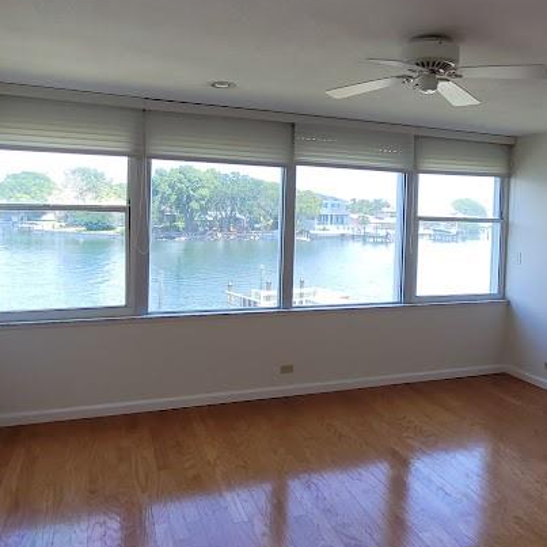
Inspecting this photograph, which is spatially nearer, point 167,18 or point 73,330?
point 167,18

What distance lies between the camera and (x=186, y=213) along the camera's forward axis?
4.27 m

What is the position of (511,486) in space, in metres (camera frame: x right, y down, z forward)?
(1.39, 1.22, 3.14)

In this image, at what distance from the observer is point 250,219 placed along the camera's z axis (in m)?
4.46

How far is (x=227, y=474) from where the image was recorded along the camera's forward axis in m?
3.33

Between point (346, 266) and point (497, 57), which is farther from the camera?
point (346, 266)

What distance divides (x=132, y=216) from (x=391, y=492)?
261 cm

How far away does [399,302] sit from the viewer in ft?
16.4

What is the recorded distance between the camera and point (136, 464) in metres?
3.44

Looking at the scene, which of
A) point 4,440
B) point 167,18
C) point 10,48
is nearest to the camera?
point 167,18

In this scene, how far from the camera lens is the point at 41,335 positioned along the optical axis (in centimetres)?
398

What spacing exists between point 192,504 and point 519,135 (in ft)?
13.9

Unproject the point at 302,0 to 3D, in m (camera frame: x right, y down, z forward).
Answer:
(0.11, -1.06, 1.99)

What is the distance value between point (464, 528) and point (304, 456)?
43.4 inches

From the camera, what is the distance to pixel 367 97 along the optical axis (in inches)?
142

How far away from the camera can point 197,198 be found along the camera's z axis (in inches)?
169

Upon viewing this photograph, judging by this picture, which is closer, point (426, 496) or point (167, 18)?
point (167, 18)

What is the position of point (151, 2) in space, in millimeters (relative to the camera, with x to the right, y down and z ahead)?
(-486, -1091, 2100)

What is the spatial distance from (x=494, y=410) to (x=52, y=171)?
3.84 meters

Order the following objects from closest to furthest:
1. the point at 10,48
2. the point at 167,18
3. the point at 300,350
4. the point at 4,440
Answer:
the point at 167,18 → the point at 10,48 → the point at 4,440 → the point at 300,350

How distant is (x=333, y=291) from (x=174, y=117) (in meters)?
1.99

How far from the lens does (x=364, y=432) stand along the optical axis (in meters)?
3.92

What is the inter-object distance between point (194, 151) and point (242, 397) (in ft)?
6.57
